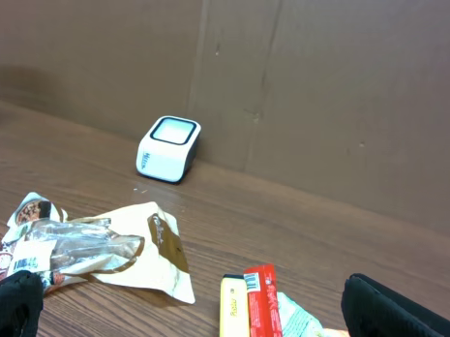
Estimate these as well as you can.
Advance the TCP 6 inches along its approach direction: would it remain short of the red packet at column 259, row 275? yes
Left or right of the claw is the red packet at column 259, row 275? right
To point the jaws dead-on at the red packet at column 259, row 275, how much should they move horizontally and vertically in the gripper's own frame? right 2.7 inches / down 6.4 inches
